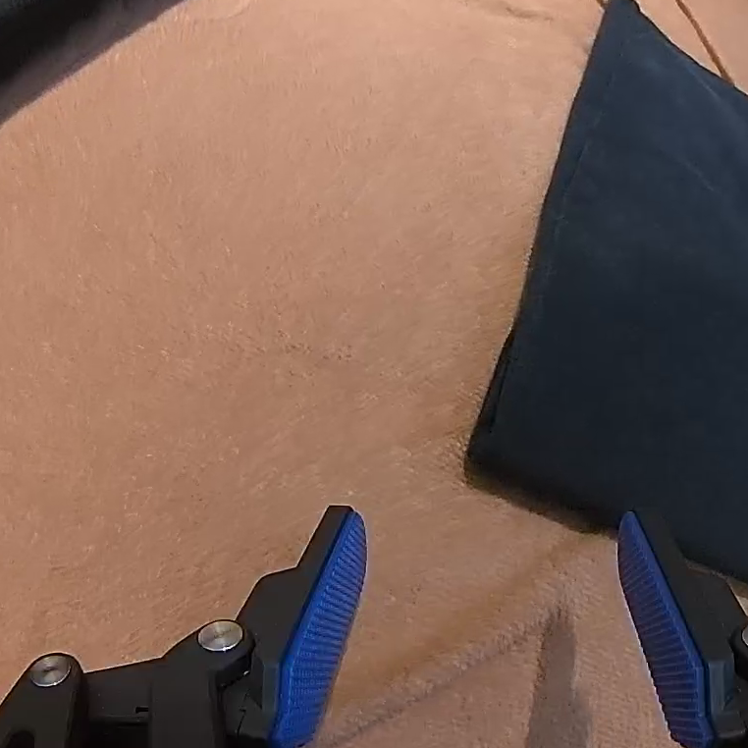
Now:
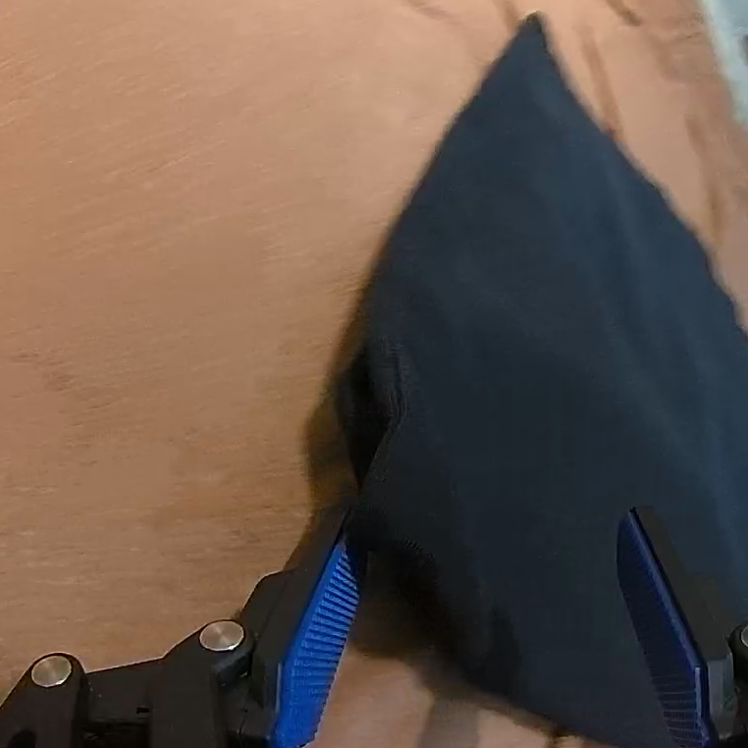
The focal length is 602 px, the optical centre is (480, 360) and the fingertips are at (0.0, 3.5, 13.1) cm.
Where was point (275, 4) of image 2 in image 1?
[388, 53]
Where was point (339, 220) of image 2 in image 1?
[500, 207]
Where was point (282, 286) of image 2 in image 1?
[468, 266]
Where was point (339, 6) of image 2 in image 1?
[447, 34]
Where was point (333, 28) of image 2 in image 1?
[449, 55]
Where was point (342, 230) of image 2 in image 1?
[504, 214]
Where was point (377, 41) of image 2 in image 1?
[489, 54]
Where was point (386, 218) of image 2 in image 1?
[539, 196]
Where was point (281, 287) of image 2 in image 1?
[467, 267]
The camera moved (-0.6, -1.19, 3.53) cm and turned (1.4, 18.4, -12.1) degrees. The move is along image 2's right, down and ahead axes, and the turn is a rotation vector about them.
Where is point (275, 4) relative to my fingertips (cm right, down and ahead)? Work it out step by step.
In image 1: (388, 53)
Lens distortion: too large to triangulate
Depth ≈ 16.9 cm
Right of the camera ≈ -6.9 cm
Down from the camera ≈ -12.0 cm
From the fingertips = (right, down, depth) - fingertips = (-6.9, -12.0, 16.9) - (0.0, 3.5, 13.1) = (-6.9, -15.5, 3.8) cm
Between the fingers? no
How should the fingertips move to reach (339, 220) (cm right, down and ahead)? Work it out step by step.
In image 1: (500, 207)
Lens distortion: too large to triangulate
Depth ≈ 16.2 cm
Right of the camera ≈ -4.0 cm
Down from the camera ≈ -3.9 cm
From the fingertips = (right, down, depth) - fingertips = (-4.0, -3.9, 16.2) - (0.0, 3.5, 13.1) = (-4.0, -7.4, 3.1) cm
Between the fingers? no
